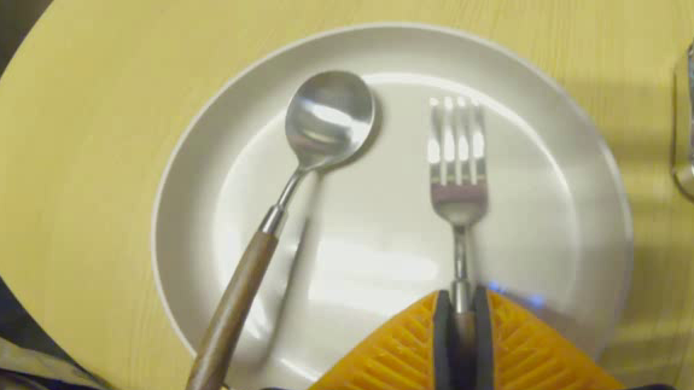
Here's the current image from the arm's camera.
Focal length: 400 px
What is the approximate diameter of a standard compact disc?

About 12 centimetres

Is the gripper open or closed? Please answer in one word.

Closed

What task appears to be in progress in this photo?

The gripper appears to be picking up or placing a fork on a plate.

What's the distance to the white plate at <558, 174> from the camera position (millimeters)? Just the number.

158

which is nearer, the spoon at <332, 116> or the spot at <529, 175>

spot at <529, 175>

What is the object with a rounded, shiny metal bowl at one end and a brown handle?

It is a spoon.

